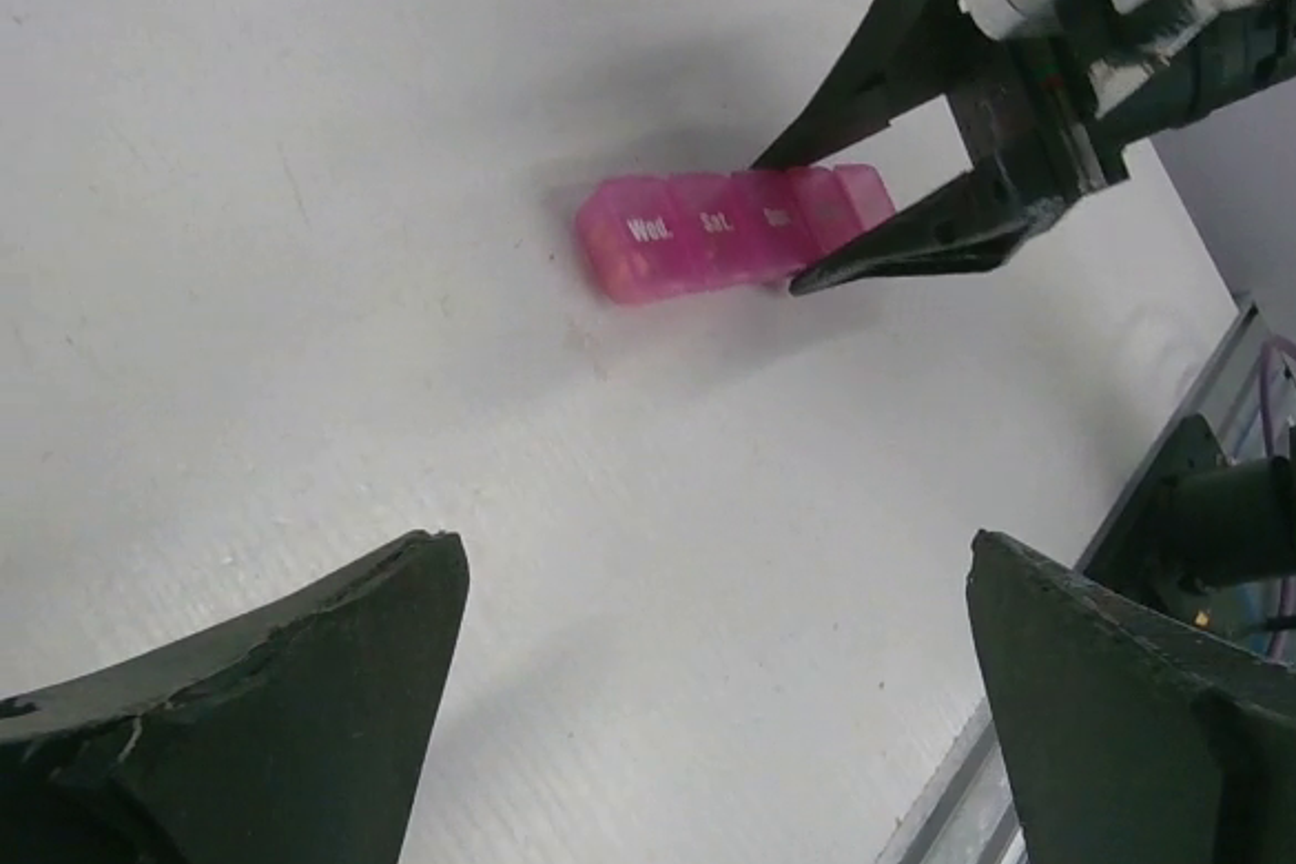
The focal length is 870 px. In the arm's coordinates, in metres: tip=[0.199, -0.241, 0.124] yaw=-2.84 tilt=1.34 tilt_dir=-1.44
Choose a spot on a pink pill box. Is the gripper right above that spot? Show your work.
Pink pill box: pixel (661, 238)
Where the gripper would land: (467, 640)
Gap right in the image ≈ 0.036 m
Gap up in the image ≈ 0.127 m
Image right, in the arm's axes = (cos(yaw), sin(yaw)) = (cos(-2.84), sin(-2.84)) = (-0.955, -0.297)
Image up, in the arm's axes = (-sin(yaw), cos(yaw)) = (0.297, -0.955)
Move = gap right × image right + gap up × image up = 0.036 × (-0.955, -0.297) + 0.127 × (0.297, -0.955) = (0.003, -0.132) m
Target = tip + move = (0.199, -0.241) + (0.003, -0.132) = (0.202, -0.373) m
Distance to move = √(0.003² + (-0.132)²) = 0.132 m
Lined up (within 0.02 m)? 0.132 ≥ 0.02, so no
